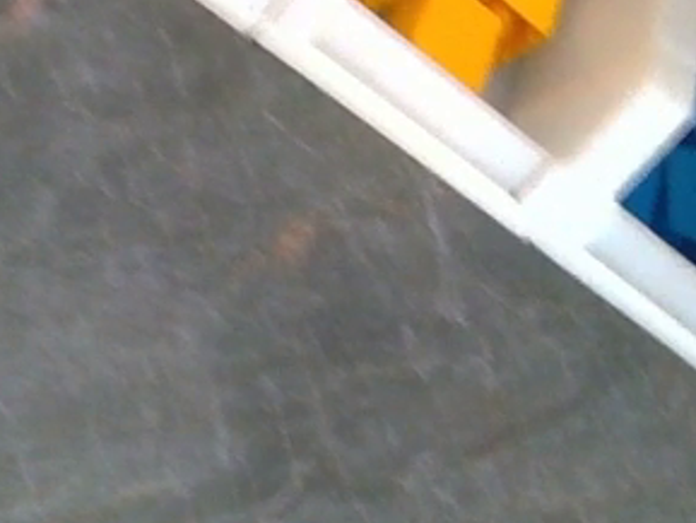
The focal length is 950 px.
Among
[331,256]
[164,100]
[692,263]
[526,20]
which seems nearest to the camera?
[164,100]

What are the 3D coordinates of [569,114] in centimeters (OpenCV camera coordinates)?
(7.8, -5.2, 33.7)

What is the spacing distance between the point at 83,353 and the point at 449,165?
0.435ft

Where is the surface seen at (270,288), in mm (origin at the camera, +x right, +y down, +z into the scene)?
(-25, 8, 303)

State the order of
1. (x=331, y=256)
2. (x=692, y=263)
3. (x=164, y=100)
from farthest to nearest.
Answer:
1. (x=692, y=263)
2. (x=331, y=256)
3. (x=164, y=100)

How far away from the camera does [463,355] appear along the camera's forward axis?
34.1cm

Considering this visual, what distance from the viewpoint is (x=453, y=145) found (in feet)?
1.032

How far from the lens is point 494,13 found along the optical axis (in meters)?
0.357

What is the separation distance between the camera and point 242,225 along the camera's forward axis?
0.993 ft

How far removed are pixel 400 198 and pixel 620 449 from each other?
127mm

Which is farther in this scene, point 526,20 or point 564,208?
point 526,20

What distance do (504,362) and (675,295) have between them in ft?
0.216

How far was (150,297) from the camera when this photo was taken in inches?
10.98

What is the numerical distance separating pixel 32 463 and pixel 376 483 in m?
0.109

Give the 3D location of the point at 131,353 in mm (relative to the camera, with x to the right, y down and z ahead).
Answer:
(-62, 26, 272)

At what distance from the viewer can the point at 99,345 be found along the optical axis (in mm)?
267

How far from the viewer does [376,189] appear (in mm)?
338

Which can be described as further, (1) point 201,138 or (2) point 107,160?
(1) point 201,138

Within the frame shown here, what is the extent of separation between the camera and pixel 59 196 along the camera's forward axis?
0.885ft

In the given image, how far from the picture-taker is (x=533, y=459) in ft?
1.138

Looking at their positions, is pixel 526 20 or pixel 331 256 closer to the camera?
pixel 331 256

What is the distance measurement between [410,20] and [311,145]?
5.6 cm

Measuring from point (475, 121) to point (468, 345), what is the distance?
81mm
